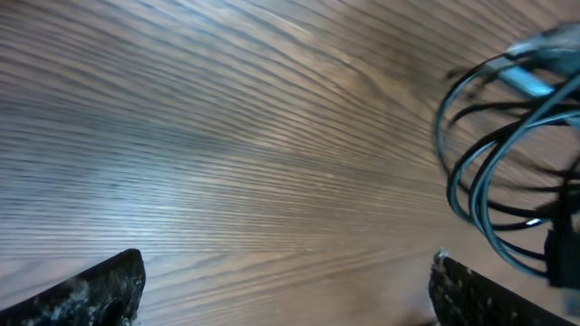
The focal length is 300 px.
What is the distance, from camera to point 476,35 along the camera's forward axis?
228 mm

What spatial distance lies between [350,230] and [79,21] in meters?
0.251

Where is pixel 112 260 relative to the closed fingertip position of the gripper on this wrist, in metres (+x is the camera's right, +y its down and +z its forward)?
(-0.049, -0.007, -0.014)

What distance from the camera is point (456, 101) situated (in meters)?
0.259

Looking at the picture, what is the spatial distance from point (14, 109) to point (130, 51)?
5.2 cm

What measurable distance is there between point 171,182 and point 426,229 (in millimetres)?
313

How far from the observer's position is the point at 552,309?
0.793 metres

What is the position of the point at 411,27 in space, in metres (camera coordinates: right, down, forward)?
(0.081, -0.091, 0.196)

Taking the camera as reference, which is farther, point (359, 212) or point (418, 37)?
point (359, 212)

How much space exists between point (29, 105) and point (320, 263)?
0.249 metres

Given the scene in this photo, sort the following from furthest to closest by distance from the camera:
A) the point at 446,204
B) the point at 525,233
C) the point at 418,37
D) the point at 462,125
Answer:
the point at 525,233, the point at 446,204, the point at 462,125, the point at 418,37

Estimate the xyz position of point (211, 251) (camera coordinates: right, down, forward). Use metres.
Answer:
(-0.058, 0.064, 0.214)

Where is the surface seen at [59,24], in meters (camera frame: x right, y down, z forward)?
(-0.091, -0.055, 0.115)

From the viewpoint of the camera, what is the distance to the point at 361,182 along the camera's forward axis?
25.4cm

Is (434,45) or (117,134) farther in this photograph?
(434,45)

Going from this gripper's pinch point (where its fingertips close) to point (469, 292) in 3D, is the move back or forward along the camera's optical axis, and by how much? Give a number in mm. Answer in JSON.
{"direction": "back", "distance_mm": 21}

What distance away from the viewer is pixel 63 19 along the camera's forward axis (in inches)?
4.51

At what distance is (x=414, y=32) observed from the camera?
19.8cm

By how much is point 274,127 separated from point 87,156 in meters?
0.100

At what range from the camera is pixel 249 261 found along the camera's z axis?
0.783 ft

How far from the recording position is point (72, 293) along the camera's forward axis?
0.065 meters

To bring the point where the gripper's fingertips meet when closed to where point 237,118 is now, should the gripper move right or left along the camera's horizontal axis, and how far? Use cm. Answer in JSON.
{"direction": "left", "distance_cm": 3.0}

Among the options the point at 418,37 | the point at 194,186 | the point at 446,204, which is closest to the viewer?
the point at 194,186

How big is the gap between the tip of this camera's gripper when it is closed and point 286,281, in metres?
0.200

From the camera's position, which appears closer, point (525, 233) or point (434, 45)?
point (434, 45)

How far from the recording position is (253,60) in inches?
6.20

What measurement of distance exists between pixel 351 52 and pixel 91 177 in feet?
0.534
